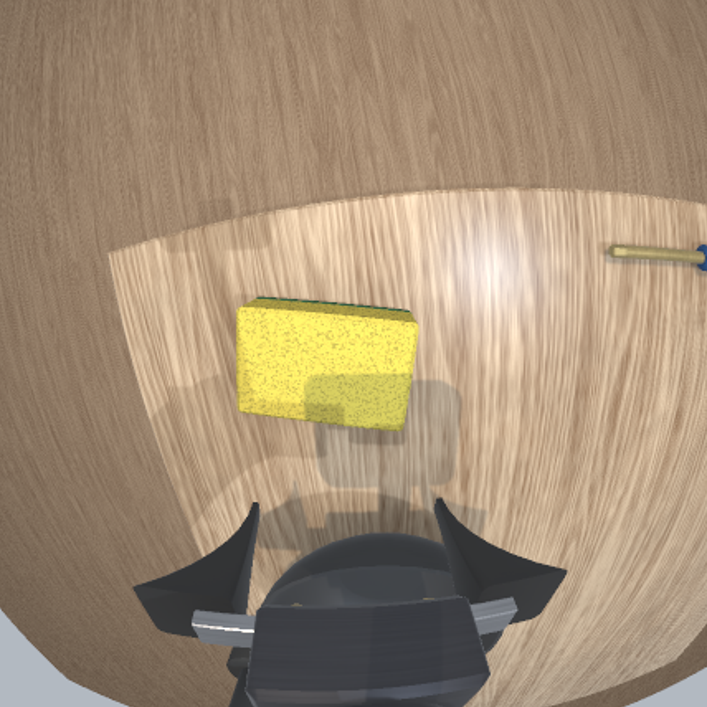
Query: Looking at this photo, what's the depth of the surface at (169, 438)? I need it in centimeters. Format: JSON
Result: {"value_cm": 23.7}
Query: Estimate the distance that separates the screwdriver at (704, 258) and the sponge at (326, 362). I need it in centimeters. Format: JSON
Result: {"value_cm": 25.2}
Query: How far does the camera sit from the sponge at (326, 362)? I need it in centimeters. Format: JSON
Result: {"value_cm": 17.7}
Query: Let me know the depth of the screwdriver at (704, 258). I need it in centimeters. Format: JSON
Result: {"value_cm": 16.7}
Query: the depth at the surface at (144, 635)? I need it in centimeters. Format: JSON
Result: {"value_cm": 179.8}
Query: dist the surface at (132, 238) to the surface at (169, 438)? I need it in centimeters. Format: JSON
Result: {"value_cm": 109.4}
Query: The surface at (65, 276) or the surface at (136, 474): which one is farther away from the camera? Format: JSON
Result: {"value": "surface at (136, 474)"}
